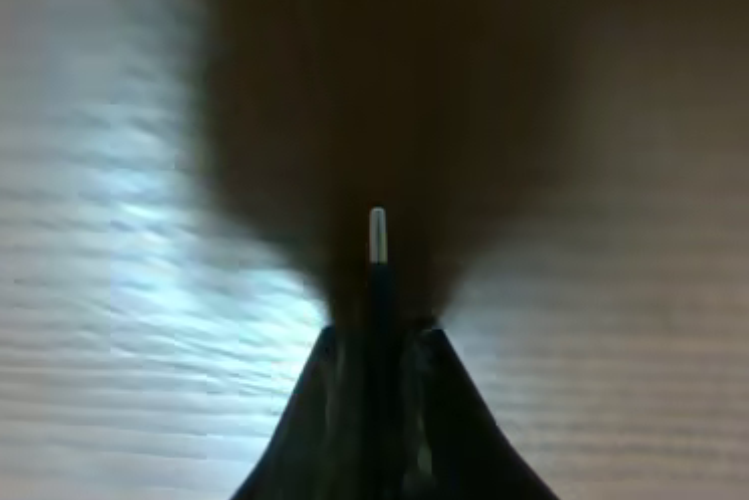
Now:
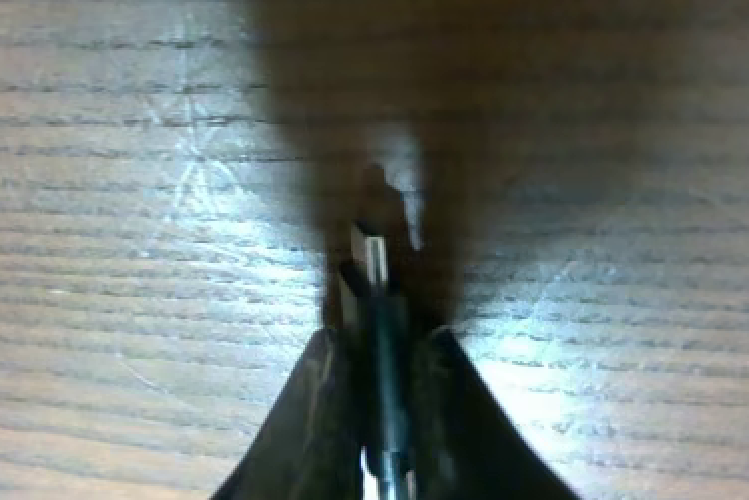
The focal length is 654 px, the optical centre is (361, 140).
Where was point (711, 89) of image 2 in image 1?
[591, 226]
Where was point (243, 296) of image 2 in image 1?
[201, 387]
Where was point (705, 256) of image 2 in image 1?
[585, 353]
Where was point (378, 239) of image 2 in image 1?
moved
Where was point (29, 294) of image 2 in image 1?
out of view
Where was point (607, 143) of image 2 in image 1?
[516, 263]
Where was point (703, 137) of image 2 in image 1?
[585, 261]
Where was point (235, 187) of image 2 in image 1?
[211, 289]
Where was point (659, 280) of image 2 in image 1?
[551, 373]
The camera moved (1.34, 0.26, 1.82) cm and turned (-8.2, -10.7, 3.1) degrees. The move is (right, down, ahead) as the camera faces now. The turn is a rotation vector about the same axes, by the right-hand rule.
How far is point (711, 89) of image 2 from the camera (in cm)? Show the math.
Match in image 1: (591, 226)
Lens distortion: small
Corrected for the turn = (591, 226) rotated by (8.2, 10.7, -3.1) degrees = (740, 118)
Shift in x = 740 - 711 = 29 px
Pixels from centre = 740 - 361 = 379 px
Depth = (focal length × move right - pixels from centre × move ahead) / shift = (654 × 1.34 - 379 × 1.82) / 29 = (876.36 - 689.78) / 29 = 186.58 / 29 = 6.4 cm
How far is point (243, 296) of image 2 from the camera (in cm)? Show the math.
Match in image 1: (201, 387)
Lens distortion: small
Corrected for the turn = (201, 387) rotated by (8.2, 10.7, -3.1) degrees = (340, 284)
Shift in x = 340 - 243 = 97 px
Pixels from centre = 340 - 361 = -21 px
Depth = (focal length × move right - pixels from centre × move ahead) / shift = (654 × 1.34 - (-21) × 1.82) / 97 = (876.36 - (-38.22)) / 97 = 914.58 / 97 = 9.4 cm
